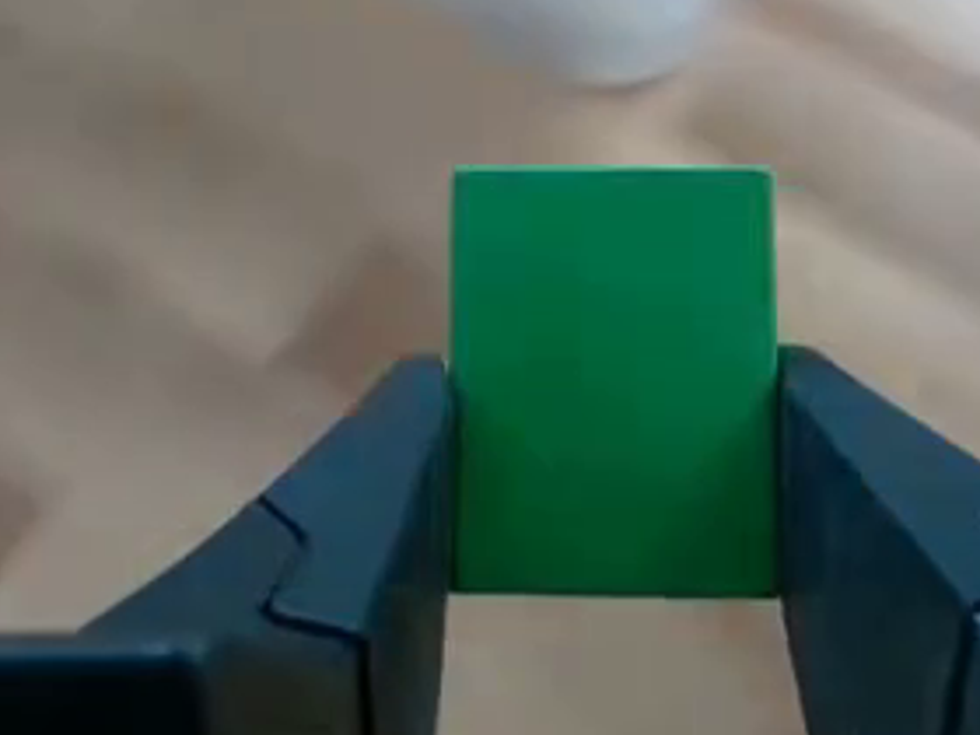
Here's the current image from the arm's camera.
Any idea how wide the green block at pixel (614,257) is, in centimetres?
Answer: Around 2.8 centimetres
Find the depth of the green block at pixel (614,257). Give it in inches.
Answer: Around 4.0 inches
